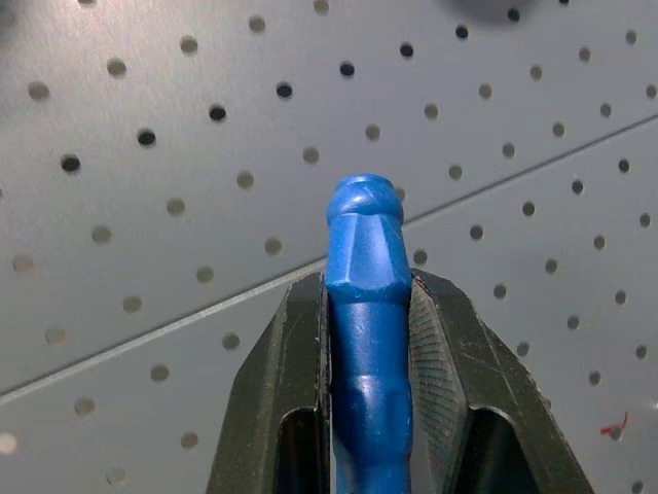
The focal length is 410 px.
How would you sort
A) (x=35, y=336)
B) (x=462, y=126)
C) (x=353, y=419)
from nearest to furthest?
(x=353, y=419) → (x=35, y=336) → (x=462, y=126)

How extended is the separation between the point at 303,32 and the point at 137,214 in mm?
92

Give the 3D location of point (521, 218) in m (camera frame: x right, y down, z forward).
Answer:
(0.082, -0.013, 0.167)

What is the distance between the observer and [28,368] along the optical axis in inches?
5.33

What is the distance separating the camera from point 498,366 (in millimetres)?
65

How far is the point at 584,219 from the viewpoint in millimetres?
172

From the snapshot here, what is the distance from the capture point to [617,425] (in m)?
0.175

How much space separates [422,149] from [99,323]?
0.136 m

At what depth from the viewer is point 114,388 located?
13.9cm

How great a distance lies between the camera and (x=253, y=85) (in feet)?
0.489

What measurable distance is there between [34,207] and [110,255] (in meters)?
0.030

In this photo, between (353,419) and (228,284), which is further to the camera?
(228,284)

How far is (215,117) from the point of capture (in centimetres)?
14.6

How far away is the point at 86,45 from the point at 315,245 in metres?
0.106

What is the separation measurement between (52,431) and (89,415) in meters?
0.013

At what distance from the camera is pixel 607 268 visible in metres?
0.174

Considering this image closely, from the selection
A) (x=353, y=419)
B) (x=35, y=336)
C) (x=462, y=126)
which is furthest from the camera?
(x=462, y=126)

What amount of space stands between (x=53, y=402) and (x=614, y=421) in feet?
0.738

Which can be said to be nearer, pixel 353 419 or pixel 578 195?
pixel 353 419

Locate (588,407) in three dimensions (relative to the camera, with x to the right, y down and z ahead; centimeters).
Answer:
(11.4, 6.9, 17.3)

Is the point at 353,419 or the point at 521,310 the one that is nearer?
the point at 353,419

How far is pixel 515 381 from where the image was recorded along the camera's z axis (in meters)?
0.063

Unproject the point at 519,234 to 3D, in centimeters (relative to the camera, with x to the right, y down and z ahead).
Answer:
(8.1, -0.6, 16.7)
